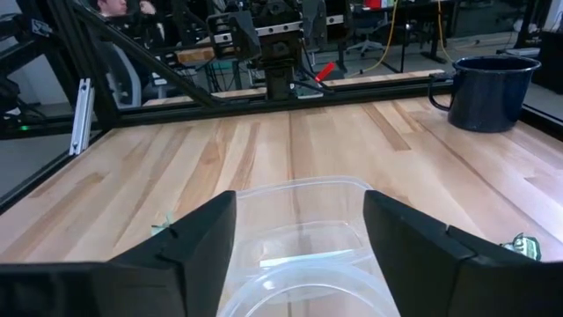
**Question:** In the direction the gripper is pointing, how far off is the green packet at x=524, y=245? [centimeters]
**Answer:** 8.9

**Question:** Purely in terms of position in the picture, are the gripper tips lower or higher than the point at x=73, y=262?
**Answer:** higher

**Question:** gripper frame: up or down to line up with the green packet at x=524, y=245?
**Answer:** down

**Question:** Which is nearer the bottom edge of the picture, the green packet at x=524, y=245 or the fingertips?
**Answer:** the green packet at x=524, y=245

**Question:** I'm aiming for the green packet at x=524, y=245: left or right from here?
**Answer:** right

